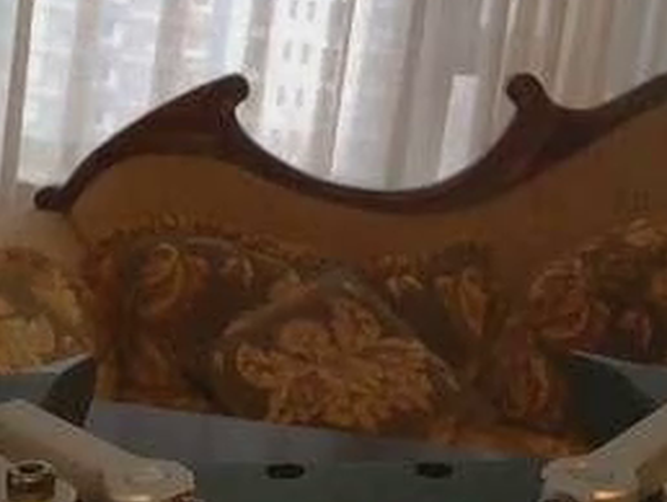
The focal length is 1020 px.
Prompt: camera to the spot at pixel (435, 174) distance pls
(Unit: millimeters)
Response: roughly 2584 mm

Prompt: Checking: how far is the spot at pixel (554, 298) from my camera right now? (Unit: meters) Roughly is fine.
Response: roughly 1.77 m

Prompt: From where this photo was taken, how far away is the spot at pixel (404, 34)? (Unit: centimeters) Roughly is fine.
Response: roughly 249 cm

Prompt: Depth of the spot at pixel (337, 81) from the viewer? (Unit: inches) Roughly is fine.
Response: roughly 99 in

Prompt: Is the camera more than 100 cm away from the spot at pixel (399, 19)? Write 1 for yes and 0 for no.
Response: 1

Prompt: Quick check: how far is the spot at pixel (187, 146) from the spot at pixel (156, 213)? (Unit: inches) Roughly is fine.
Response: roughly 6 in

